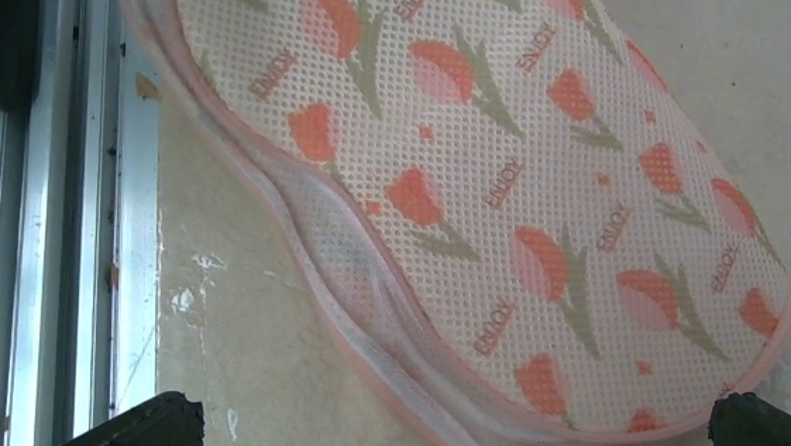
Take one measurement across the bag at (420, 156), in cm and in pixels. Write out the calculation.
Physical size ≈ 16.2 cm
Opposite edges: (290, 249), (613, 21)
Apparent size = √((613 - 290)² + (249 - 21)²) = 395 px
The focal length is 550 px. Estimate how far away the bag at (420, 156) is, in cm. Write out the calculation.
Depth = focal length · physical size / apparent size = 550 · 16.2 / 395 = 22.6 cm
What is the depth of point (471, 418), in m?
0.203
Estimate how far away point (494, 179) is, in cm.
21.2
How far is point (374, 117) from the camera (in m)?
0.207
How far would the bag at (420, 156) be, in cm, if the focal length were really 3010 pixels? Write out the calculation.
Depth = focal length · physical size / apparent size = 3010 · 16.2 / 395 = 123.4 cm
